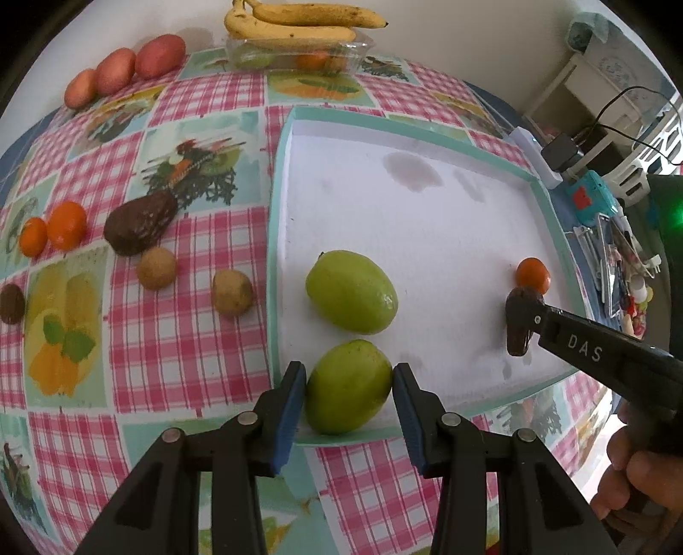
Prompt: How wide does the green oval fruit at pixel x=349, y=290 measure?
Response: 4.9cm

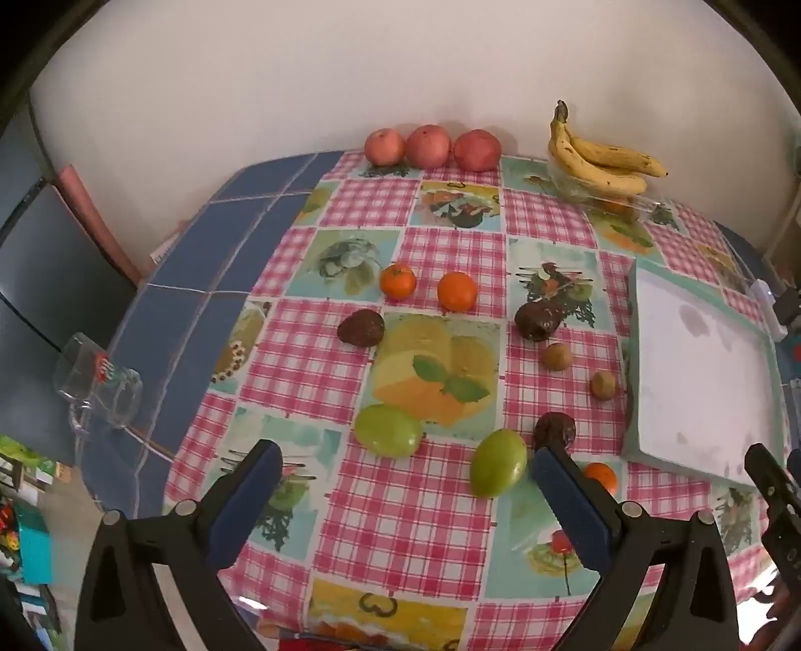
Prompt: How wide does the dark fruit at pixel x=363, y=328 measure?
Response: 4.3cm

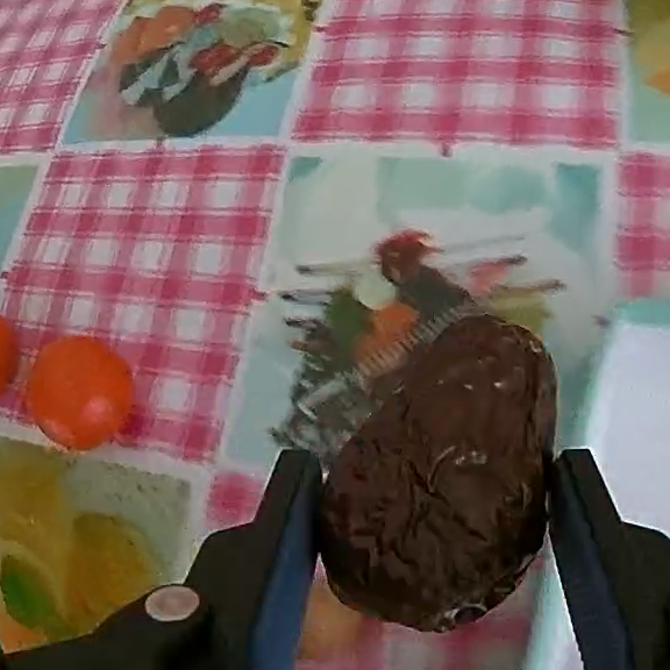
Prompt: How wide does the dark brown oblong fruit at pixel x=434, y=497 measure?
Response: 3.3cm

